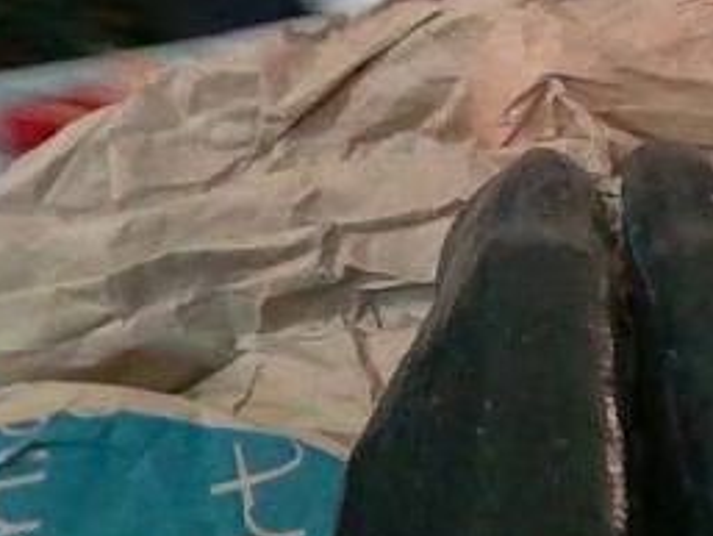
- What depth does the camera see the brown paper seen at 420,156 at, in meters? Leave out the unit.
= 0.128
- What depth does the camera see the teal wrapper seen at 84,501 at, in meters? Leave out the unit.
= 0.120
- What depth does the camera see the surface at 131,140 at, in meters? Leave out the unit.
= 0.142
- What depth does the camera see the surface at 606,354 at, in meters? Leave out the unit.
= 0.066
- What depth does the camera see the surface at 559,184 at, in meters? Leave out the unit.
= 0.081
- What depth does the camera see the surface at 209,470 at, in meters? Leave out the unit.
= 0.119
